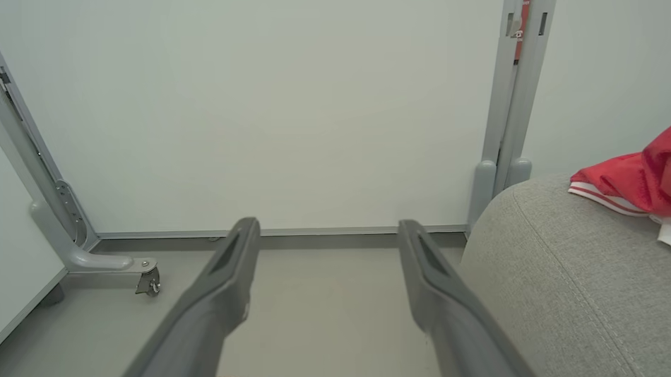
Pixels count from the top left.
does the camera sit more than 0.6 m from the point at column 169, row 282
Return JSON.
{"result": true}

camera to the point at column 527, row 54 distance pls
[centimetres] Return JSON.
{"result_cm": 61.8}

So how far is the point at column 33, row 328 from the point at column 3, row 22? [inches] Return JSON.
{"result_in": 25.0}

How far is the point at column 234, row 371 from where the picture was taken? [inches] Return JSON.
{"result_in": 23.3}

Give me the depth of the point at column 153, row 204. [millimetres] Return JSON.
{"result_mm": 804}

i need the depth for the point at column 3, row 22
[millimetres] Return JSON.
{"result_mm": 612}

